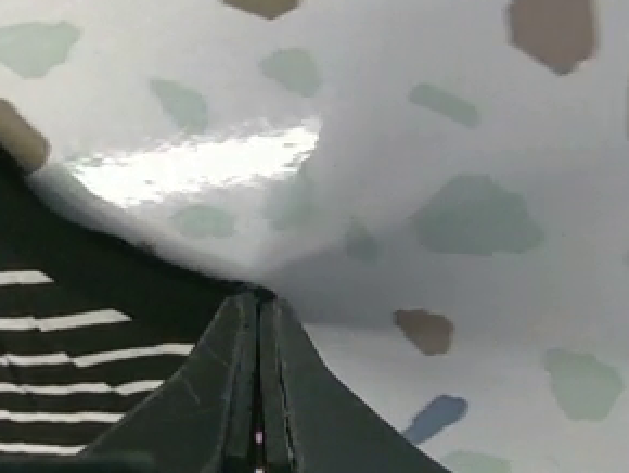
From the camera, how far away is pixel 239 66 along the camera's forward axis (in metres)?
0.134

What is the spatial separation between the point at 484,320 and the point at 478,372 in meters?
0.011

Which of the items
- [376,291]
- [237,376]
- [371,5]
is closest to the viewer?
[237,376]

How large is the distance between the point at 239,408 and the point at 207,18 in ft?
0.213

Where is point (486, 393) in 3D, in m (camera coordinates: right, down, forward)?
(0.030, 0.028, 0.154)

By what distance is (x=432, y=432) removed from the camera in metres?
0.160

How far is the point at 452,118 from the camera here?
13.1cm

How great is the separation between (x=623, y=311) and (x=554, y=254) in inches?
0.58

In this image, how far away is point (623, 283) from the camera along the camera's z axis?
0.451ft

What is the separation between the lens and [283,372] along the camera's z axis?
106mm

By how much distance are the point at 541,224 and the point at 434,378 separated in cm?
3.6

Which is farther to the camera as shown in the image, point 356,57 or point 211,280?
point 211,280

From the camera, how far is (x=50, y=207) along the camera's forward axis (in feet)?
0.510

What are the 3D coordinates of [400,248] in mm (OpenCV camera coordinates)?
(14, 2, 143)

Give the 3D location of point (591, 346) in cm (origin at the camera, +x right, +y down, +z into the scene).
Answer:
(4.6, 1.8, 14.4)

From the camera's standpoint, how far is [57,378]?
17.2cm

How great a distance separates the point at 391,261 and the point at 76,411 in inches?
3.00

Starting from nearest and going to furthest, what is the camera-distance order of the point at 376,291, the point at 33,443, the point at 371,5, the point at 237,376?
1. the point at 237,376
2. the point at 371,5
3. the point at 376,291
4. the point at 33,443

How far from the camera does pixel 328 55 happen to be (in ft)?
0.427

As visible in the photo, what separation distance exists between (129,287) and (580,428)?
3.32 inches

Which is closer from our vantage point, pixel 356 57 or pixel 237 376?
pixel 237 376

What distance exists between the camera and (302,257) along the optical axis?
0.488 ft

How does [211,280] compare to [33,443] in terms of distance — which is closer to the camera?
[211,280]
